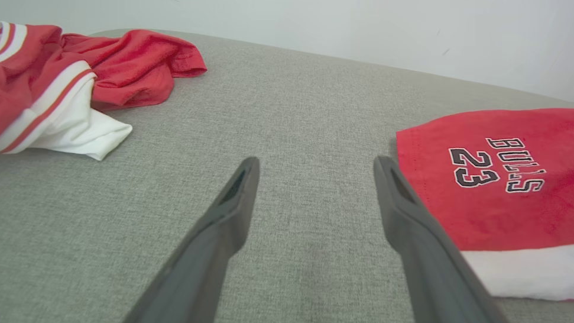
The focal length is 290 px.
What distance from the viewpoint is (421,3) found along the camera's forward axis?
1.653 feet

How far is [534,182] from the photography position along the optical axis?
7.13 inches

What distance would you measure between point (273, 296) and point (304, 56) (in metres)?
0.313

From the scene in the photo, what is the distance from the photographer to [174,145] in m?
0.216

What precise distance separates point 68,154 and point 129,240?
0.087 metres

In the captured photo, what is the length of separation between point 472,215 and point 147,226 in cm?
19.9

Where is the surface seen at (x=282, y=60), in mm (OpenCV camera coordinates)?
(-7, -128, 360)

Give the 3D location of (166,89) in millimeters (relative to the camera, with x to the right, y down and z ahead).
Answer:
(-105, -63, 256)

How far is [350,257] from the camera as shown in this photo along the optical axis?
167 millimetres

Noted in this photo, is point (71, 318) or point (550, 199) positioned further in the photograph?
point (550, 199)

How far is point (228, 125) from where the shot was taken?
237mm

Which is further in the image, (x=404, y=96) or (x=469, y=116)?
(x=404, y=96)

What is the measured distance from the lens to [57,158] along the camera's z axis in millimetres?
199

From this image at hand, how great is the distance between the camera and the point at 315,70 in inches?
13.51

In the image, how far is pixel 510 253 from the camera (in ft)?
0.555

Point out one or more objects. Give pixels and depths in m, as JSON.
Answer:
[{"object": "crumpled red-and-white jersey", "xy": [23, 87], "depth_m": 0.186}]

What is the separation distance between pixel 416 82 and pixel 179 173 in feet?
1.001

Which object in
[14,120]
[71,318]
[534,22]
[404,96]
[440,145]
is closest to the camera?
[71,318]
